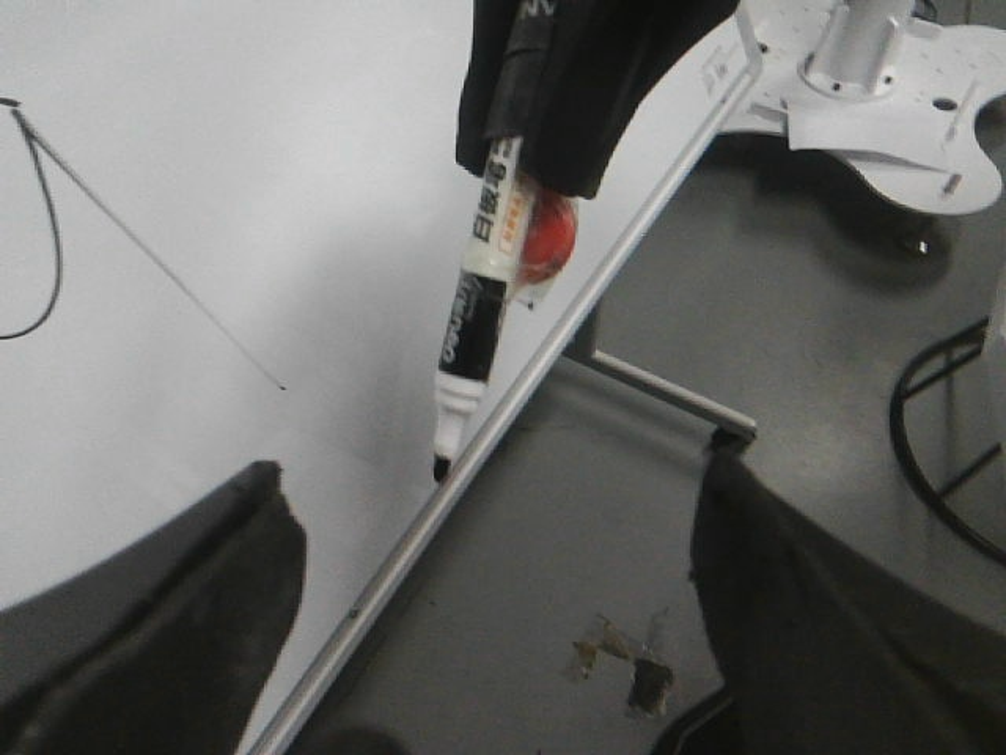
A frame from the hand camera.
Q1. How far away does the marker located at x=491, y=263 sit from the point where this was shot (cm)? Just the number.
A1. 19.3

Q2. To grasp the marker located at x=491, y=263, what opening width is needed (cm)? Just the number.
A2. 1.3

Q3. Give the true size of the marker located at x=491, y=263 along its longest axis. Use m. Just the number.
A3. 0.090

